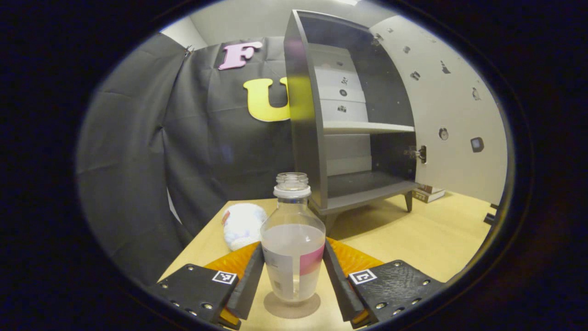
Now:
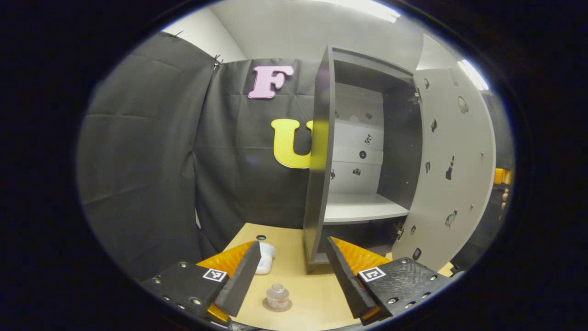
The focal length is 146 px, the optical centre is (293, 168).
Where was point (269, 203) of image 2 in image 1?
[251, 169]
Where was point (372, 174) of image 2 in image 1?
[357, 111]
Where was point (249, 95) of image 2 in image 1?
[220, 68]
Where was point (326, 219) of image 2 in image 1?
[326, 125]
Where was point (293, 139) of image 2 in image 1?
[268, 94]
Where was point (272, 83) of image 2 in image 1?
[242, 56]
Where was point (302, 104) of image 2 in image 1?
[273, 67]
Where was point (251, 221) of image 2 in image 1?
[233, 197]
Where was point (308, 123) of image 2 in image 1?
[282, 79]
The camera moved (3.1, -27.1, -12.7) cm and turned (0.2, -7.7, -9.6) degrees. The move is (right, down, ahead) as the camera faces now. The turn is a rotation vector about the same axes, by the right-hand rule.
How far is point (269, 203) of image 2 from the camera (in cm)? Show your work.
Match in image 1: (251, 169)
Lens distortion: too large to triangulate
Estimated depth ≈ 89.5 cm
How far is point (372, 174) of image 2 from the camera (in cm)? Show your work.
Match in image 1: (357, 111)
Lens distortion: too large to triangulate
Estimated depth ≈ 69.9 cm
